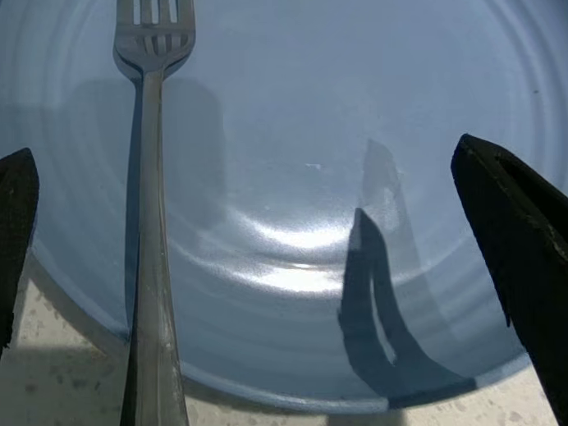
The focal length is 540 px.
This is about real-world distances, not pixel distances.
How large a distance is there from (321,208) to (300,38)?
0.198 ft

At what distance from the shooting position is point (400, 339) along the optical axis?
0.498 ft

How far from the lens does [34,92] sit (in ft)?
0.497

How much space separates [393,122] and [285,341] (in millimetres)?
80

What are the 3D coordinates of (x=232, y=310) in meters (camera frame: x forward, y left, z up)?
(0.147, 0.015, -0.027)

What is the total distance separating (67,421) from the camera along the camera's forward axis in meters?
0.138

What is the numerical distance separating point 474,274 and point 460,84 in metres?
0.065

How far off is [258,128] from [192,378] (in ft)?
0.273

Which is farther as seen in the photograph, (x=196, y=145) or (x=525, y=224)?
(x=196, y=145)

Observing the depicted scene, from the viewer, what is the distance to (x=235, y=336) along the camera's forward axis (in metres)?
0.141

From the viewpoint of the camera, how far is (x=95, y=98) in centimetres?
16.2

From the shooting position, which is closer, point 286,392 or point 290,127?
point 286,392

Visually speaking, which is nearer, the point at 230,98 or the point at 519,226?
the point at 519,226

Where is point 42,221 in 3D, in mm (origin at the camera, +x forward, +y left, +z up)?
(130, 63, -2)

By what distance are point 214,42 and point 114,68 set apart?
0.115 feet

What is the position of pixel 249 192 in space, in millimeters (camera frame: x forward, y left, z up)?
(164, 11, 6)

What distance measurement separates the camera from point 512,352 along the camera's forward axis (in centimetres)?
13.9

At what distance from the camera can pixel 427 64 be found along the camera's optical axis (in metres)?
0.187

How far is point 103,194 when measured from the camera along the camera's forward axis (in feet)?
0.497

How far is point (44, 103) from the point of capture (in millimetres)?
153

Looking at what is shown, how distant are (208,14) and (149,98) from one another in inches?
1.68
